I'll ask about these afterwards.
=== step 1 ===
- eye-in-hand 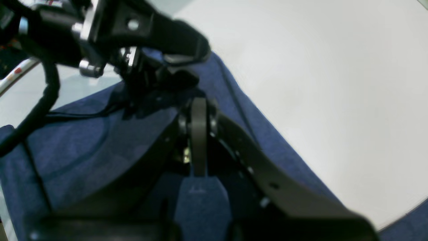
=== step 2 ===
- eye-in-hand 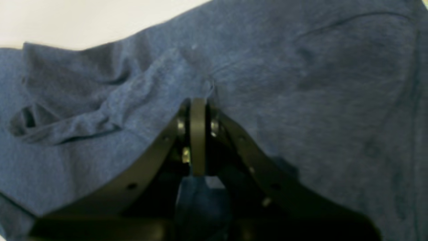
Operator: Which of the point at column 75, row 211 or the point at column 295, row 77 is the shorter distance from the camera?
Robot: The point at column 75, row 211, by the look of it.
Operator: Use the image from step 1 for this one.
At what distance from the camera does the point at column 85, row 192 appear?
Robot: Maybe 21.8 centimetres.
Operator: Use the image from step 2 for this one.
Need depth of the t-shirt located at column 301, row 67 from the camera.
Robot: Roughly 14.3 centimetres from the viewpoint.
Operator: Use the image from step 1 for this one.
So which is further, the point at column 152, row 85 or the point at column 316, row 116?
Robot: The point at column 152, row 85 is the farther one.
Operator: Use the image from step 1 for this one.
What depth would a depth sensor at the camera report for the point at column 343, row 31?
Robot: Depth: 25.2 centimetres.
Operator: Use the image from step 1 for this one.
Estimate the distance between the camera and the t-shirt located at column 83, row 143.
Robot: Roughly 24.3 centimetres from the viewpoint.
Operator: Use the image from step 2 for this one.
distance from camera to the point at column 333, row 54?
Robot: Looks like 13.8 centimetres.
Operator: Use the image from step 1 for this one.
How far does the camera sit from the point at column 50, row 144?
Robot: 24.9 centimetres from the camera.
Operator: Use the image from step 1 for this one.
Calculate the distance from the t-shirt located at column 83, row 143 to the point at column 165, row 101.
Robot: Roughly 12.1 centimetres.
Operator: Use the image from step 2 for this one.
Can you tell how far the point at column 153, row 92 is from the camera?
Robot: It's about 14.6 centimetres away.
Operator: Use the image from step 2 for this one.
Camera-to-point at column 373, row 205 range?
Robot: Somewhere near 12.5 centimetres.
